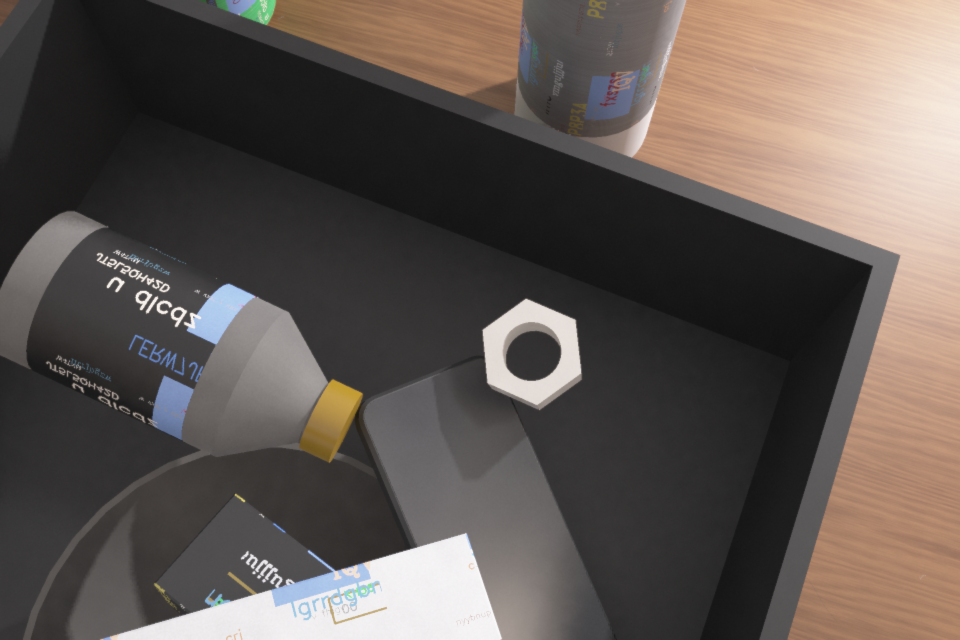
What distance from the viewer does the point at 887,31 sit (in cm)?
61.3

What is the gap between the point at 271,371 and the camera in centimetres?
38.5

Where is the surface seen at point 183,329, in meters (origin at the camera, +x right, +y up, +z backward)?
(-0.109, -0.003, -0.379)

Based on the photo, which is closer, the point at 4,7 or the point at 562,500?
the point at 562,500

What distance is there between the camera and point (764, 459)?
19.52 inches

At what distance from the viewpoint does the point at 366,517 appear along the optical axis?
47.2 centimetres

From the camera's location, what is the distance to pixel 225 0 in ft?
1.84

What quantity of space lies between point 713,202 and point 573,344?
3.33 inches

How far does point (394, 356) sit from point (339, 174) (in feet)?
0.34

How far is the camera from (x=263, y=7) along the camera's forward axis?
23.28 inches

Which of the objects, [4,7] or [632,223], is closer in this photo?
[632,223]

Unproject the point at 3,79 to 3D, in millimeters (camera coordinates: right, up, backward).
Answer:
(-213, 108, -463)

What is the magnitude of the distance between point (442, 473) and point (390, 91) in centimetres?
16.8

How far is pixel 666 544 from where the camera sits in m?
0.50

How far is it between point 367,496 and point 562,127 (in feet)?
0.70

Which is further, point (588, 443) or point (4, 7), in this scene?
point (4, 7)

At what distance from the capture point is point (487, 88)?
1.951 feet
